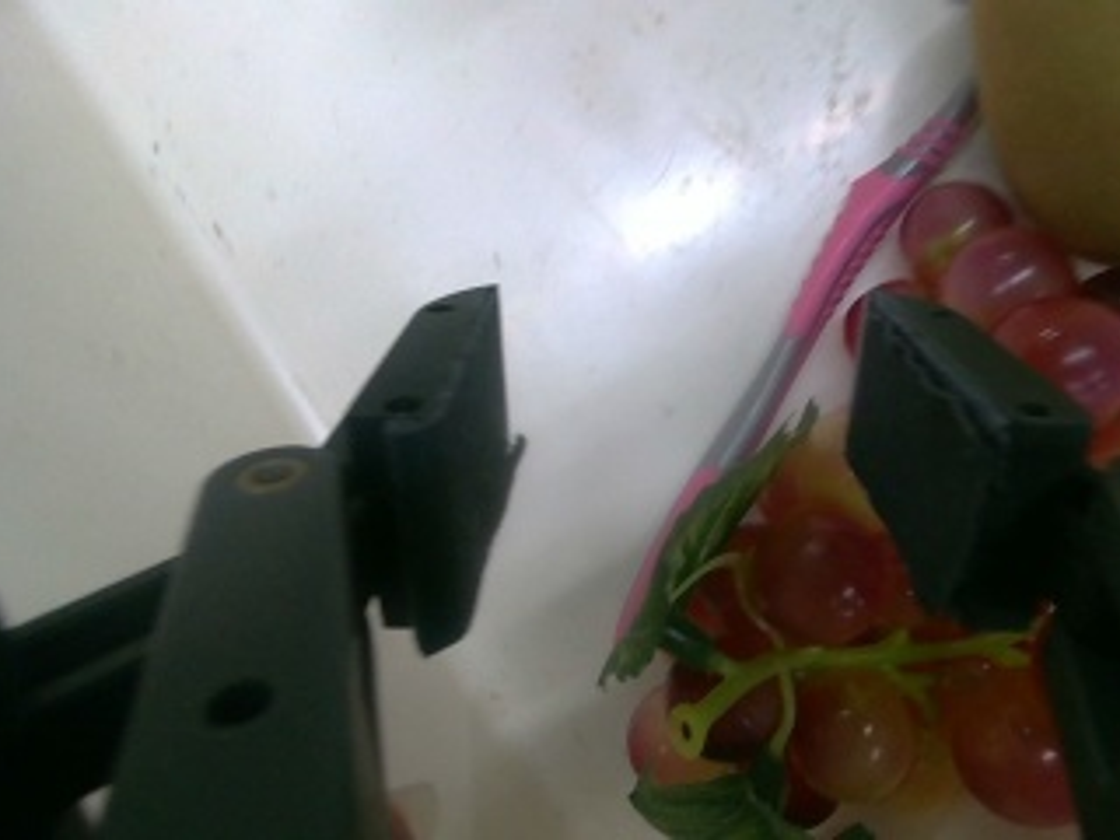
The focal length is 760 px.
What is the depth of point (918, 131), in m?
0.153
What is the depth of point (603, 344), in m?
0.167
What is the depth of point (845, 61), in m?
0.156
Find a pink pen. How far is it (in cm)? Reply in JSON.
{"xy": [880, 194], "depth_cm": 15.2}
